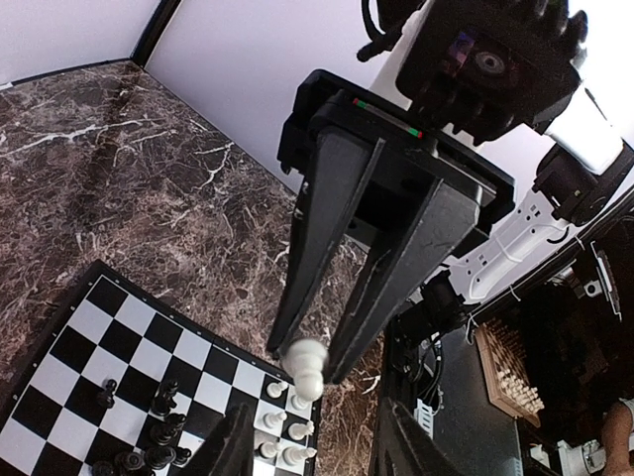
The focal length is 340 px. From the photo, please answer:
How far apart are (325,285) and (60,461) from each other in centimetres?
42.9

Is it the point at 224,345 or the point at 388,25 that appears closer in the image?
the point at 388,25

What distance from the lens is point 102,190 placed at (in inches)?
13.99

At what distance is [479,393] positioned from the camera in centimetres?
62.6

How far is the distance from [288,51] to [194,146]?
0.850ft

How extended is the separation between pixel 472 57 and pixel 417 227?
6.0cm

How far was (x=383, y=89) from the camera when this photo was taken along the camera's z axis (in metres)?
0.153

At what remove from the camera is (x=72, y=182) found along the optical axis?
331 mm

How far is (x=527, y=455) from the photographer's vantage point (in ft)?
1.931

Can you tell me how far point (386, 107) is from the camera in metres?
0.127

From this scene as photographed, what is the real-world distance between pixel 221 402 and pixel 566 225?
437mm

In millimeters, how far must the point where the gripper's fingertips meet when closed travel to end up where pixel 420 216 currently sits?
74

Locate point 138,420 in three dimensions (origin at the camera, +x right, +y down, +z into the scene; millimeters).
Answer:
(-136, 144, 222)

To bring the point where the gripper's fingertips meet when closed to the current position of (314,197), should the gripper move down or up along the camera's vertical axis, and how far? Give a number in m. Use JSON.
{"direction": "up", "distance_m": 0.068}

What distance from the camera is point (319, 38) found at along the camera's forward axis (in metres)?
0.558

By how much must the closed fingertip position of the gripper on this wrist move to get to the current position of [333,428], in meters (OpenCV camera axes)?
(0.027, 0.169, 0.266)

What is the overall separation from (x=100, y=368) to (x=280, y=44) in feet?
1.984

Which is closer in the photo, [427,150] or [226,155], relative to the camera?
[427,150]

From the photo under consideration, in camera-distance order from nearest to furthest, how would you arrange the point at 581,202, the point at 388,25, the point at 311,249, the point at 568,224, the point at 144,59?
1. the point at 311,249
2. the point at 388,25
3. the point at 581,202
4. the point at 568,224
5. the point at 144,59

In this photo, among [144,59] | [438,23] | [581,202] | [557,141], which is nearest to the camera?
[438,23]

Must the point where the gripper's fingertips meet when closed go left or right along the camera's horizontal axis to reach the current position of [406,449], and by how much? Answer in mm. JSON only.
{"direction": "right", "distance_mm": 19}

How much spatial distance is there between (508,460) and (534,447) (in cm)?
17.6

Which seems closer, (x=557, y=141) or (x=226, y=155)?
(x=557, y=141)

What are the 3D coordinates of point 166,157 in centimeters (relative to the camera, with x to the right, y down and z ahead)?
(-21.3, -12.4, 47.2)

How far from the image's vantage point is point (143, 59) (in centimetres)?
61.8

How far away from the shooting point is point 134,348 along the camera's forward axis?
0.260 m

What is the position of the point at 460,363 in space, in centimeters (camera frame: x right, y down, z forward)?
(32.4, 26.4, 64.6)
